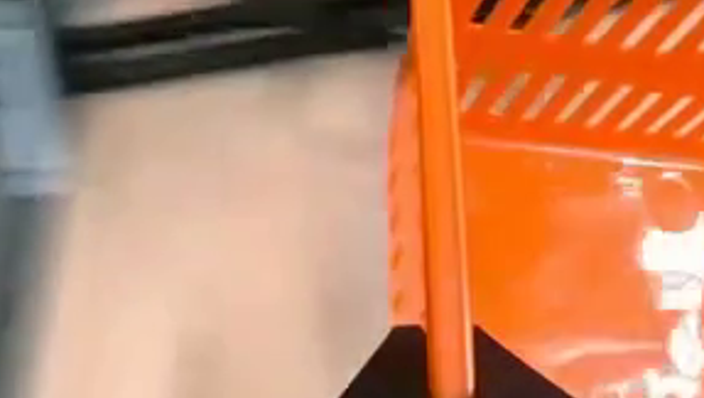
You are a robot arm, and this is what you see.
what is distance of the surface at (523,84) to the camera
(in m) 0.178 m.
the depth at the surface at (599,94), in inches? 7.2 in.
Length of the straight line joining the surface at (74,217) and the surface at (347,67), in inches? 9.9 in.
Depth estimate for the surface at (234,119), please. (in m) 0.657 m.
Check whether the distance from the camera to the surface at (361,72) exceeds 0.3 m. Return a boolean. True
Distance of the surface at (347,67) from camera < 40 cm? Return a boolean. False
